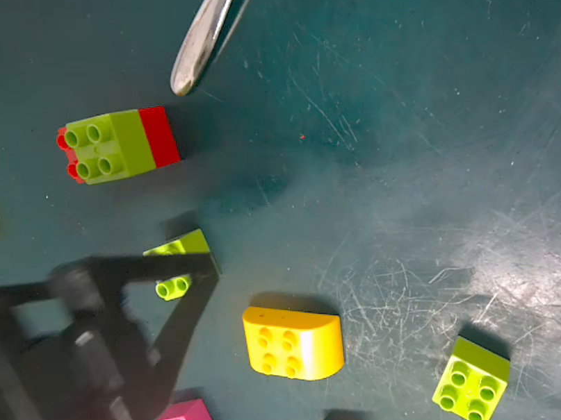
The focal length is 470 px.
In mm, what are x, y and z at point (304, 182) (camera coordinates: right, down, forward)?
(16, -14, 263)

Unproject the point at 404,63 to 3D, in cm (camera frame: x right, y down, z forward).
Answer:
(6.0, -6.5, 21.8)

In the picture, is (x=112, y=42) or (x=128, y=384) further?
(x=112, y=42)

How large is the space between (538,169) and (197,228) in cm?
20.4

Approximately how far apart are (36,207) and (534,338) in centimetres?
34.1

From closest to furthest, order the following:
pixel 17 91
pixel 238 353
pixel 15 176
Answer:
pixel 238 353
pixel 17 91
pixel 15 176

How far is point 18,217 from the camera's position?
0.389 meters

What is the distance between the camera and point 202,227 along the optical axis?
30.8 centimetres

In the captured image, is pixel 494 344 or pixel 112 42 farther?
pixel 112 42

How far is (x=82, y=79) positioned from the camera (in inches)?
12.68

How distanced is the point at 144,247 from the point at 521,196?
242mm

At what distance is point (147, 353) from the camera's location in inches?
7.86

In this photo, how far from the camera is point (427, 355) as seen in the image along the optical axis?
0.253 metres

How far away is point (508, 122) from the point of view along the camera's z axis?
200 millimetres

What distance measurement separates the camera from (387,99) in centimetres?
22.7

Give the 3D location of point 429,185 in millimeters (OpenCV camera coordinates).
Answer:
(76, -12, 227)

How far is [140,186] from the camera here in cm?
32.4

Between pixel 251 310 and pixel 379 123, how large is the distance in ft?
0.452

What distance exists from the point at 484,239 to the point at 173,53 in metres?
0.196

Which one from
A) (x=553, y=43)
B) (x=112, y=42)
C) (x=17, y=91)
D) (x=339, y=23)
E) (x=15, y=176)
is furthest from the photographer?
(x=15, y=176)

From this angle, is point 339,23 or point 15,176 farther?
point 15,176

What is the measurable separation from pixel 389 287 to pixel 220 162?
120mm

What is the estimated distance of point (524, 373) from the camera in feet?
0.742
